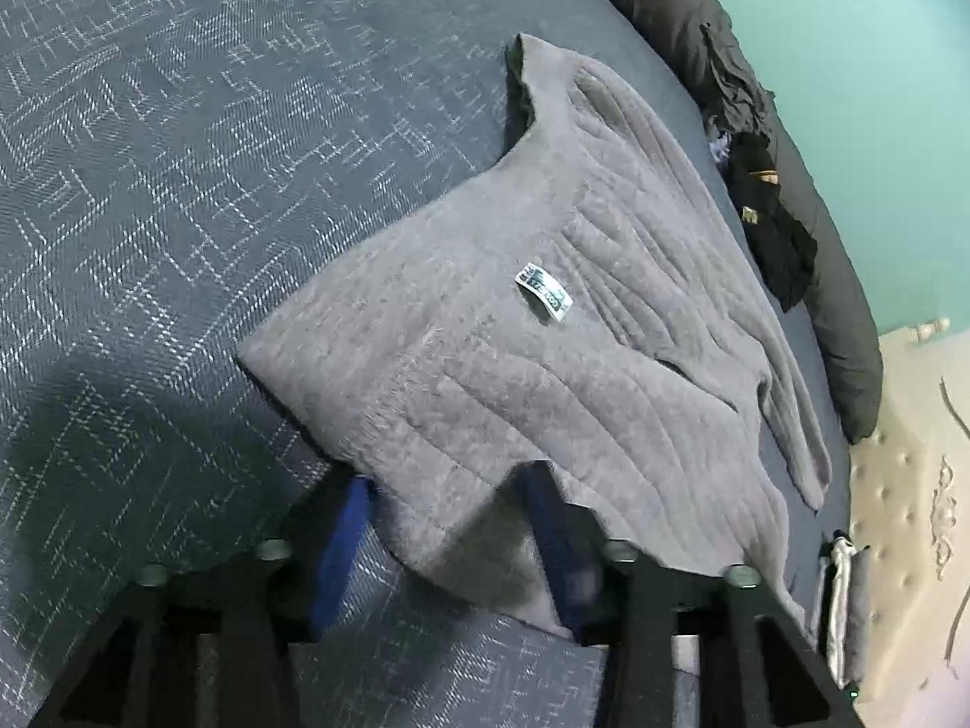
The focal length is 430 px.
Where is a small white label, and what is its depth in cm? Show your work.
Pixel: (545, 293)
Opposite edges: (523, 268), (566, 310)
Apparent size = sqrt((566 - 523)^2 + (310 - 268)^2) = 60 px
Real size ≈ 2.4 cm
Depth = focal length * real size / apparent size = 430 * 2.4 / 60 = 17.2 cm
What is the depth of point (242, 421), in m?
0.097
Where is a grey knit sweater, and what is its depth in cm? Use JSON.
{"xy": [514, 368], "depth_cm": 13.8}
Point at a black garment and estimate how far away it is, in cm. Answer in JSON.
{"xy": [780, 229], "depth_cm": 56.3}
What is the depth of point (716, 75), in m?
0.518
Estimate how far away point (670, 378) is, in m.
0.193
